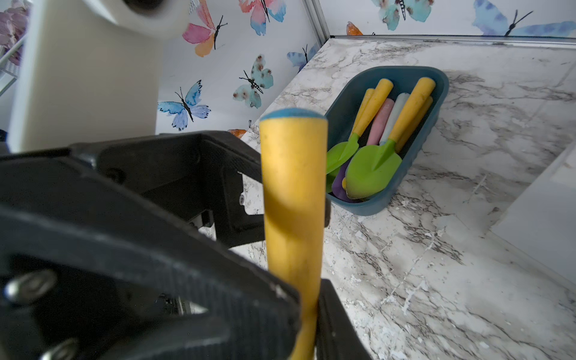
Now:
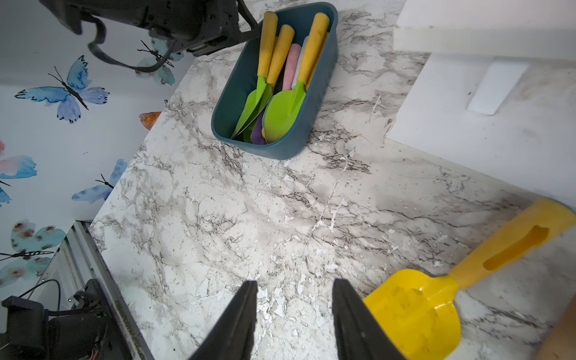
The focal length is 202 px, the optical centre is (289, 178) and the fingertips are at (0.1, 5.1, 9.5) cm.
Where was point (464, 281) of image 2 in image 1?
out of view
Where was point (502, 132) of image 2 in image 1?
out of view
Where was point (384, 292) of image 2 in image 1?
out of view
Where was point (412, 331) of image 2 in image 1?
out of view
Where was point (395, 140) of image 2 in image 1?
[501, 236]
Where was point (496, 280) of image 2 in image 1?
out of view
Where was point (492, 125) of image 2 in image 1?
out of view
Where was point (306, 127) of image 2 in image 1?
[391, 190]
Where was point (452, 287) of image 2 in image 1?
out of view
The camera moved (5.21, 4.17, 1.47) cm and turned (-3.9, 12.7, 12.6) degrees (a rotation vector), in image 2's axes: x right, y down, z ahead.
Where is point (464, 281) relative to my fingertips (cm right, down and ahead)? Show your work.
Match in image 1: out of view, so can't triangulate
Estimated depth ≈ 18.6 cm
Right of the camera ≈ 16.2 cm
Down from the camera ≈ 8.8 cm
From the fingertips = (right, down, depth) − fingertips = (16.2, 8.8, 18.6) − (0.1, 5.1, 9.5) = (16.1, 3.7, 9.1) cm
If I closed now, would that point be between the fingertips? no
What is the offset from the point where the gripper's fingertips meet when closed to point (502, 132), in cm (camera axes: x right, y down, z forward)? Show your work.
Match in image 1: out of view, so can't triangulate
Estimated depth ≈ 20.9 cm
Right of the camera ≈ 22.2 cm
Down from the camera ≈ -4.4 cm
From the fingertips = (right, down, depth) − fingertips = (22.2, -4.4, 20.9) − (0.1, 5.1, 9.5) = (22.1, -9.5, 11.4) cm
If I closed now, would that point be between the fingertips? no
